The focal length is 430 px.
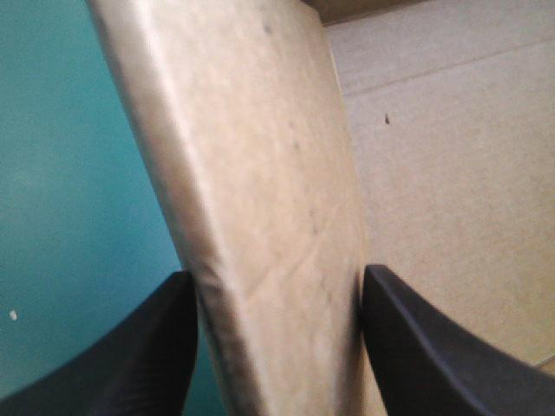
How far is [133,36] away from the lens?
0.073 m

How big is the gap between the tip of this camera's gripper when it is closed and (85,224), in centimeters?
25.5

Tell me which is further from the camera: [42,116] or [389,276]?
[42,116]

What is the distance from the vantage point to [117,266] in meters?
0.318

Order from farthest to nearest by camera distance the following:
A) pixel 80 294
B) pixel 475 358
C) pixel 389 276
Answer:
1. pixel 80 294
2. pixel 389 276
3. pixel 475 358

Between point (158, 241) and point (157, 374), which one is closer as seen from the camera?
point (157, 374)

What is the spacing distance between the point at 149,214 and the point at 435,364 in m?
0.299

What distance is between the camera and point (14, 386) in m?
0.272

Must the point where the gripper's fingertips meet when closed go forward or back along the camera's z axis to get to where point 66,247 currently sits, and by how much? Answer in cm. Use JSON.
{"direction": "forward", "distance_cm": 19.9}

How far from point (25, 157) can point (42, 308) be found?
0.126 metres

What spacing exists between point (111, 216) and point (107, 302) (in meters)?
0.067

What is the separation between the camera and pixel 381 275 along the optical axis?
0.351 feet

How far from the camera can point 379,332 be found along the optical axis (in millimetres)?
103

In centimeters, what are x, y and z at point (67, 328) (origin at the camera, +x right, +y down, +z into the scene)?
(-14.0, 9.6, 29.4)

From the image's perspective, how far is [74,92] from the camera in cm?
39.3

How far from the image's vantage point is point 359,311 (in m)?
0.133

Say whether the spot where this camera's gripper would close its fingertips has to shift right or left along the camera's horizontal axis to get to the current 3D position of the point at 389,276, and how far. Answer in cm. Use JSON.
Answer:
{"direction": "right", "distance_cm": 2.7}

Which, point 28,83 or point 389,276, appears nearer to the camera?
point 389,276

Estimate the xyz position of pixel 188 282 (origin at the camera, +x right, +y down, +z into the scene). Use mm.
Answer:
(-21, 24, 107)

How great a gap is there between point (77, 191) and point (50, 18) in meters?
0.205

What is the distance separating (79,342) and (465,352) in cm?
28.2

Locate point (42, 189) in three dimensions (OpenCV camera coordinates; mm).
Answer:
(-180, 2, 337)

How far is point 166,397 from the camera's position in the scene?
3.57 inches

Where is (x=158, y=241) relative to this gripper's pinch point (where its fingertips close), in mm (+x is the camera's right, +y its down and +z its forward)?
(-91, 11, 213)

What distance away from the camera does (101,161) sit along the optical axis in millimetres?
359

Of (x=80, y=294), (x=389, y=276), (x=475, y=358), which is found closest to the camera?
(x=475, y=358)

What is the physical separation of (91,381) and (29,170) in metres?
0.324
